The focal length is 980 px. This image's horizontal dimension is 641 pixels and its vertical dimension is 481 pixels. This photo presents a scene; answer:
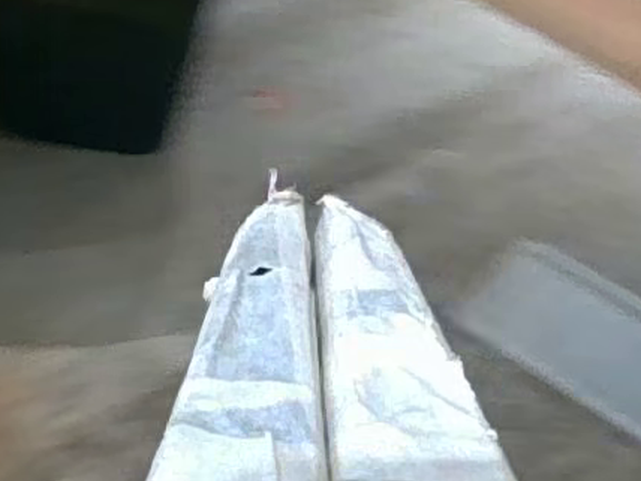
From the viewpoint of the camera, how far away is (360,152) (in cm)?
127.7

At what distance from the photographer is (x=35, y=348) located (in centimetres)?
93.5

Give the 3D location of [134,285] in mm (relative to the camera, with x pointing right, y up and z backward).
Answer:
(-204, -49, -1026)

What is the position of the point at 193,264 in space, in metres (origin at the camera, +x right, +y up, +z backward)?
(-0.144, -0.027, -1.064)

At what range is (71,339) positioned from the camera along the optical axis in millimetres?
953

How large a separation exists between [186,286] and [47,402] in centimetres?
21.0

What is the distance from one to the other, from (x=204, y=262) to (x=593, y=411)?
1.430 ft

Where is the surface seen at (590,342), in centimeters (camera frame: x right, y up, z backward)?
(29.0, -11.3, -108.7)

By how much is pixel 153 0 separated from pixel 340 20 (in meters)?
0.553

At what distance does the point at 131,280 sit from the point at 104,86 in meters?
0.242

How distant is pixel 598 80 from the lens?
5.034ft

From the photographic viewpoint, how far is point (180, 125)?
1.253m

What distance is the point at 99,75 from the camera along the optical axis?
3.609 feet

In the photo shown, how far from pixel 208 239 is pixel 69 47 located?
267 millimetres

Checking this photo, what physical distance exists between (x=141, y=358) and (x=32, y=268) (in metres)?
0.170

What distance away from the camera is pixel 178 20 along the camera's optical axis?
41.55 inches

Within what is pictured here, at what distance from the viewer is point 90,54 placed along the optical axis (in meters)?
1.079

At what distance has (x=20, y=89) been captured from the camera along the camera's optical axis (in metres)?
1.117
